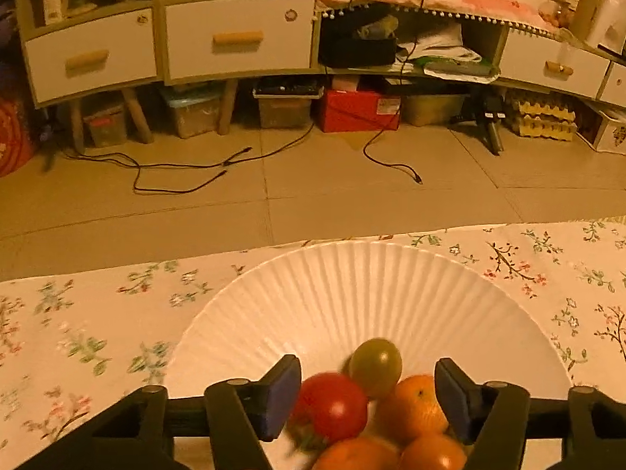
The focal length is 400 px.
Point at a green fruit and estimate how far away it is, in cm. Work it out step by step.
Location: (375, 367)
Edges: (359, 346), (395, 385)
Apparent size = sqrt((395 - 359)**2 + (385 - 346)**2) = 53 px
True size ~ 2.8 cm
Distance = focal length * true size / apparent size = 400 * 2.8 / 53 = 21.1 cm
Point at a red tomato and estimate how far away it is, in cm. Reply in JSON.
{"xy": [331, 408], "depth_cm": 17.7}
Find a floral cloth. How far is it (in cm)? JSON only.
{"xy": [51, 351], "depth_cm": 19.7}
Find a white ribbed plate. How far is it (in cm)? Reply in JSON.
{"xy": [310, 303], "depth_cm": 22.8}
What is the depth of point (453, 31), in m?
0.972
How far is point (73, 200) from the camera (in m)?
0.775
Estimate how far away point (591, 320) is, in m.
0.279
